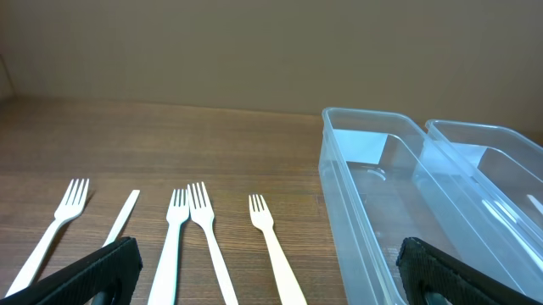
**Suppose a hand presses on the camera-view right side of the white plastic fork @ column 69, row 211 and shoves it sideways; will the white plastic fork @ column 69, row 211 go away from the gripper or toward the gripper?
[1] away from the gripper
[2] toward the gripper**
1

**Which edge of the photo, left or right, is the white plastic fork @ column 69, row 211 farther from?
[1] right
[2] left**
1

